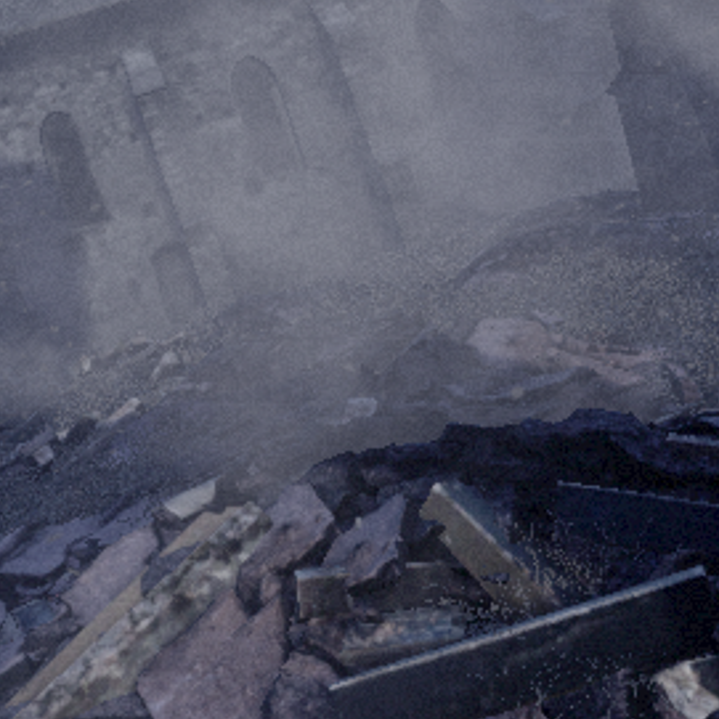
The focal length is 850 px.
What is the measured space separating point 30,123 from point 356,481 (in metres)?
15.4

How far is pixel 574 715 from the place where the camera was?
3084mm

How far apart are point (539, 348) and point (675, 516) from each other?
3.15 m

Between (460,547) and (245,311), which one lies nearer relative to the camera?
(460,547)

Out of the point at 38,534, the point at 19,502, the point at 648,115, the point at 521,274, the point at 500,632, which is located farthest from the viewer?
the point at 648,115

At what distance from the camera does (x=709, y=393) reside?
222 inches

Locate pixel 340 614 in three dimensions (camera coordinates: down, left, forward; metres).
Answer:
(1.06, 0.11, 3.76)

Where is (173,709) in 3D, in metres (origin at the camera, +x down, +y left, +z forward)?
(1.47, 0.81, 3.71)

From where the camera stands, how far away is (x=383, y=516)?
13.3 ft

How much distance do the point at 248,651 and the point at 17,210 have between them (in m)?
15.7

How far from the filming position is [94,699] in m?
4.01

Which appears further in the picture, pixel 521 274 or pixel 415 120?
pixel 415 120

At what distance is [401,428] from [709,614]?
2155 mm

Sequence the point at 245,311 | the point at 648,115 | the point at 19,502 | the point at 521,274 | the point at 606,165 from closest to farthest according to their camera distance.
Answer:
the point at 19,502 → the point at 521,274 → the point at 648,115 → the point at 245,311 → the point at 606,165

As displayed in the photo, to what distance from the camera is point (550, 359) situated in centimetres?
661

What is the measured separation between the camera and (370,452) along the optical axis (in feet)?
15.0

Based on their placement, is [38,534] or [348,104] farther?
[348,104]

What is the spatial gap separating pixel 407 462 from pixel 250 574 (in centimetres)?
94

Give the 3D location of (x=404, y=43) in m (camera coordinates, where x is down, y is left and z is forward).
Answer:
(-7.10, -0.95, 18.64)

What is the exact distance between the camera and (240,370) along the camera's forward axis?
29.3ft

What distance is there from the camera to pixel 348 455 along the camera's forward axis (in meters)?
4.66

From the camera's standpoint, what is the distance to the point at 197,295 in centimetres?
1837

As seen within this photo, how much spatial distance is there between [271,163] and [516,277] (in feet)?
31.3
